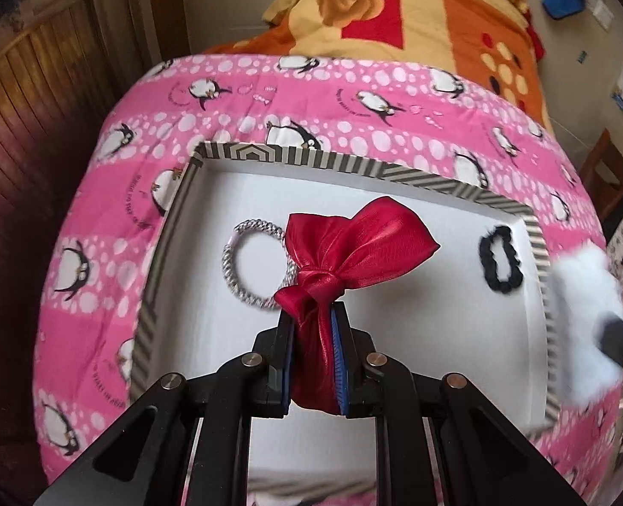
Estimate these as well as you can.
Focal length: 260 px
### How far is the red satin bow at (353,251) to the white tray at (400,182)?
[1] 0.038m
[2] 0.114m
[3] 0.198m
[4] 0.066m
[2] 0.114m

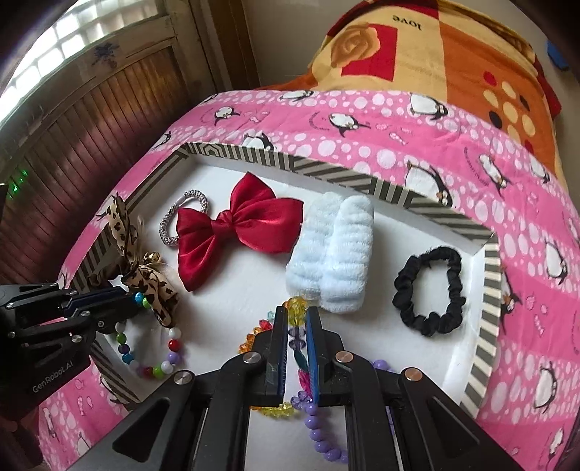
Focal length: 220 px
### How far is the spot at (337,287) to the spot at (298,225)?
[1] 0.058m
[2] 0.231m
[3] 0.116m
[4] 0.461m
[1] 0.058m

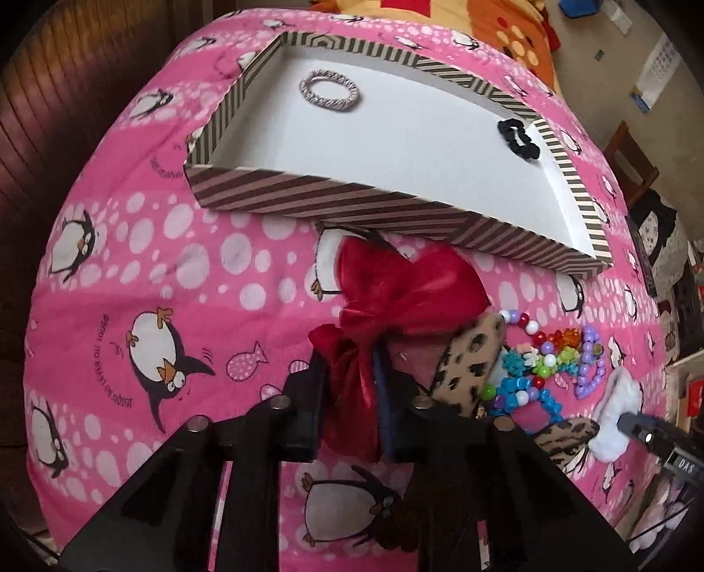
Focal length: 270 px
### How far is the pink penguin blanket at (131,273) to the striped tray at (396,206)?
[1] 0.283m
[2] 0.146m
[2] 0.146m

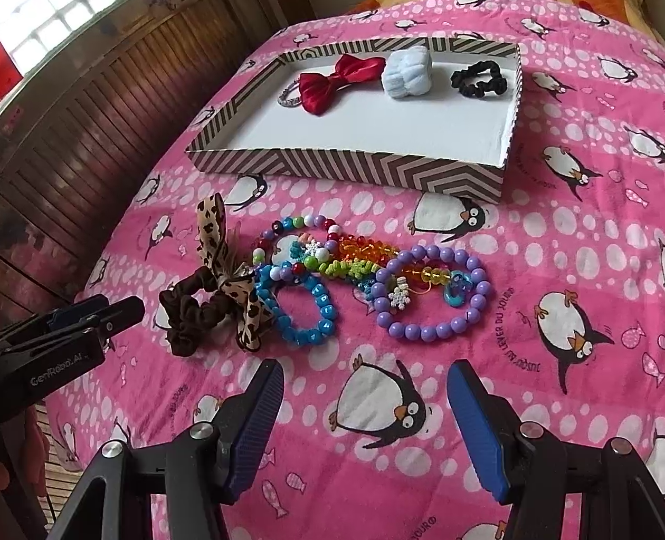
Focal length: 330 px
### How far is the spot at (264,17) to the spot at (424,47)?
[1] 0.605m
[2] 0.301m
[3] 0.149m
[1] 0.605m

